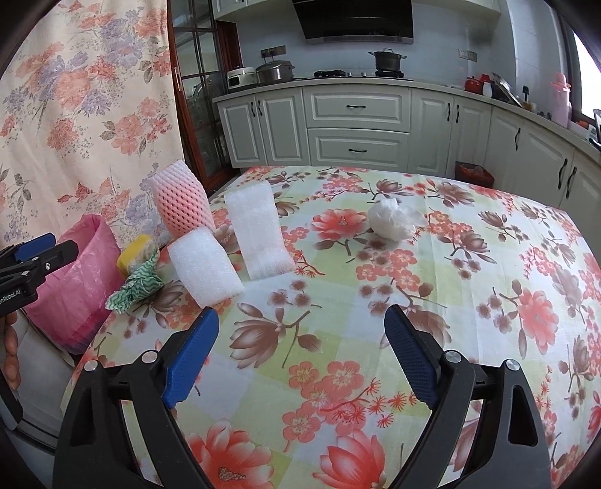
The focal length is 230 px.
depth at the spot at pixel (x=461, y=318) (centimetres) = 18
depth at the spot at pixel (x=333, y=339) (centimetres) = 19
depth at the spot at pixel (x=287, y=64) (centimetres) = 143
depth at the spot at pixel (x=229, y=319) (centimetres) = 22
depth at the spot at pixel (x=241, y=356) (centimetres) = 19
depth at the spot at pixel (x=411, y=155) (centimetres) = 138
